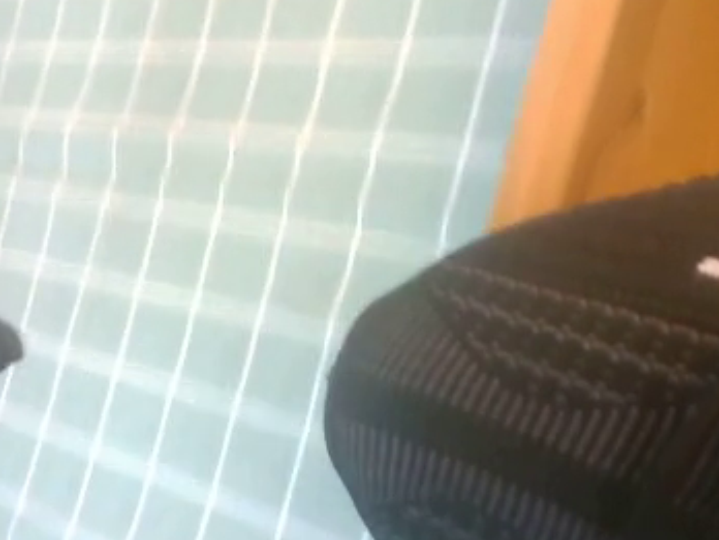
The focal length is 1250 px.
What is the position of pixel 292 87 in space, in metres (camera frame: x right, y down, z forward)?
(-0.032, -0.088, 0.620)

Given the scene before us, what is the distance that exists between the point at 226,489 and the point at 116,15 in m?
0.31

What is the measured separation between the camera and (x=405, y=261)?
21.00 inches

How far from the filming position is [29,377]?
2.343 ft

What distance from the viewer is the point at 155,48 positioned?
2.333 ft

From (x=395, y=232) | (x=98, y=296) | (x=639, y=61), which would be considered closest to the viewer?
(x=639, y=61)

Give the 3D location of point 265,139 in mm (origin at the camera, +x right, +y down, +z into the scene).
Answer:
(-46, -64, 624)

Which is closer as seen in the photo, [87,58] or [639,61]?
[639,61]

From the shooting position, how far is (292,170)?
60.5cm

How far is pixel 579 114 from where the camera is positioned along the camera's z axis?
0.31 metres

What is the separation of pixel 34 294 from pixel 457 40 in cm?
32.1

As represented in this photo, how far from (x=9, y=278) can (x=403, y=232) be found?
31.8 cm

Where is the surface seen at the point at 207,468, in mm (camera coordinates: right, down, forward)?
(-72, 94, 593)

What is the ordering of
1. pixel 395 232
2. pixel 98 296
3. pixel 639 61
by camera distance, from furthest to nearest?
pixel 98 296
pixel 395 232
pixel 639 61

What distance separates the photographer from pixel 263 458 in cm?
56.8

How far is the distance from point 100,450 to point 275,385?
0.416ft

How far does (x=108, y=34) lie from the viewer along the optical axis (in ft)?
2.46

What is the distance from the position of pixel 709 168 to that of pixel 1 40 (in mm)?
602

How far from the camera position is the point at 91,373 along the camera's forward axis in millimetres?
671

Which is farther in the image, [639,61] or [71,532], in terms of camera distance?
[71,532]

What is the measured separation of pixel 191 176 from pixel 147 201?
0.04 m

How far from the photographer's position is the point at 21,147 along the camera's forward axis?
788 mm

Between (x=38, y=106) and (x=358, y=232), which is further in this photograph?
(x=38, y=106)
